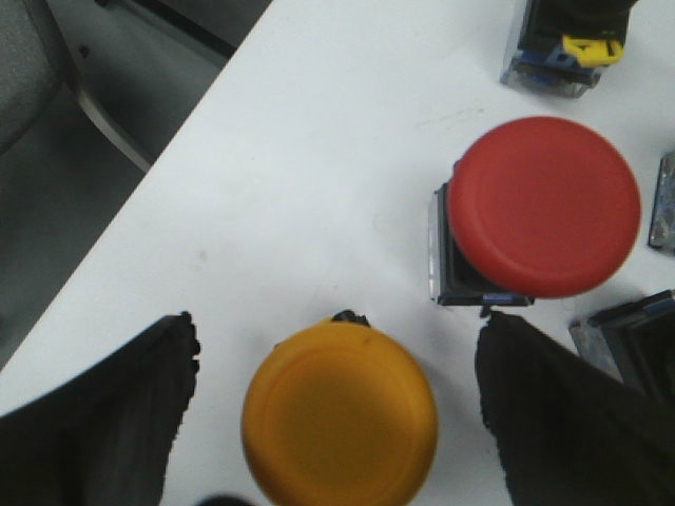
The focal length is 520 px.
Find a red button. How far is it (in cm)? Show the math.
Pixel: (543, 207)
Endpoints: (477, 140), (611, 274)
Size in pixels = √((611 - 477)² + (274 - 140)²) = 190 px
True size ≈ 3.8 cm
Depth = focal length · true size / size in pixels = 520 · 3.8 / 190 = 10.4 cm
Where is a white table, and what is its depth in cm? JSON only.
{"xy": [305, 157], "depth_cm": 18.9}
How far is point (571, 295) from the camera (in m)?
0.105
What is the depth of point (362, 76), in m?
0.193
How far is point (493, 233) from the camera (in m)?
0.104
